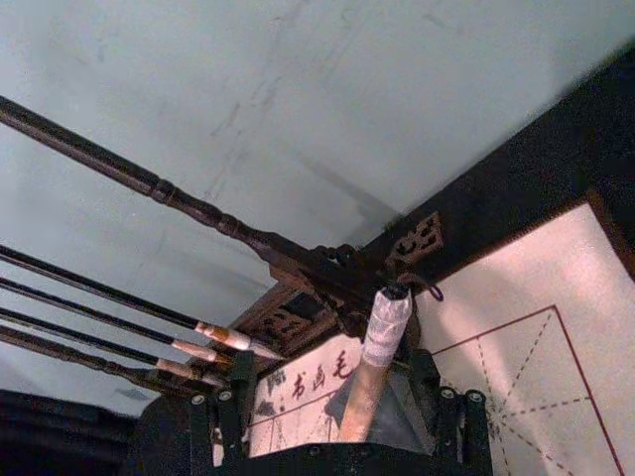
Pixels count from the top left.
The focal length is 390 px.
**Find the distance between the spot at pixel [56, 109] and the camera.**
Its depth is about 308 millimeters.

**does the camera sit more than 620 millimeters from the spot at pixel [68, 96]
Write 1 for yes and 0 for no.**
0

**Now find how far the spot at pixel [115, 78] is from the spot at pixel [295, 127].**
Straight line: 137 millimeters.

**depth of the spot at pixel [535, 107]**
Looks like 290 millimeters.

**Compute the depth of the spot at pixel [354, 229] in camera coordinates.**
Around 404 millimeters.

**depth from camera for the spot at pixel [612, 196]**
Estimated at 218 millimeters.

**Is the spot at pixel [115, 78] less than 700 millimeters away from where the picture was taken? Write 1 for yes and 0 for no.**
1

